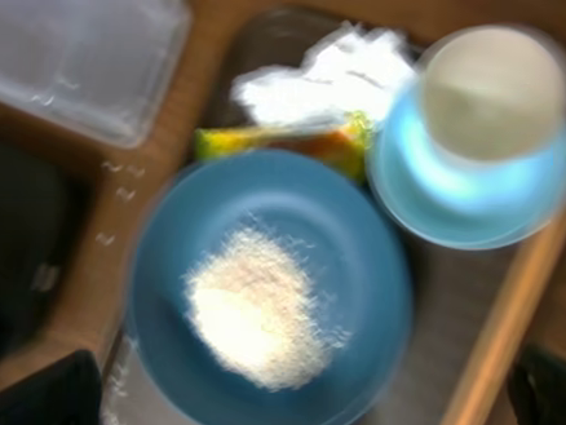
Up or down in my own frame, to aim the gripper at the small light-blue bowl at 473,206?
Down
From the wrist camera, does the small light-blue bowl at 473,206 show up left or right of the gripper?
right
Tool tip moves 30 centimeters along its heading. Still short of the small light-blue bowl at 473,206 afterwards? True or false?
False
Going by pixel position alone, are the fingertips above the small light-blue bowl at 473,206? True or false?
False
